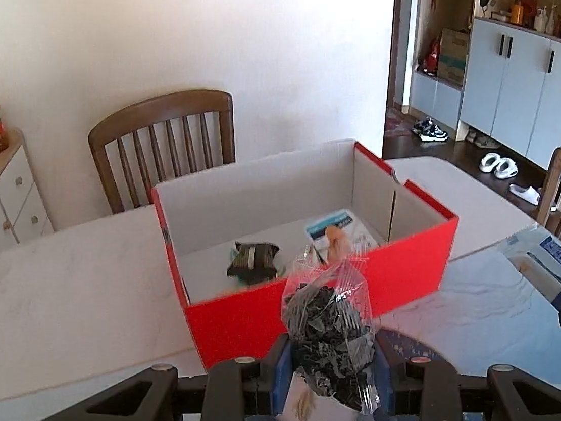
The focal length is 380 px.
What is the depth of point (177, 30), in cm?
90.0
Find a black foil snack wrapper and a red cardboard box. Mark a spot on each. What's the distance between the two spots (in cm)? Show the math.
Black foil snack wrapper: pixel (325, 303), depth: about 14.0 cm
Red cardboard box: pixel (264, 198), depth: about 49.1 cm
Gap across the image: about 12.3 cm
Depth gap = 49.1 - 14.0 = 35.1 cm
Straight-line distance = sqrt(gap across the image^2 + depth gap^2) = sqrt(12.3^2 + 35.1^2) = 37.2 cm
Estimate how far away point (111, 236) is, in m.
0.504
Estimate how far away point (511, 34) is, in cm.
187.5
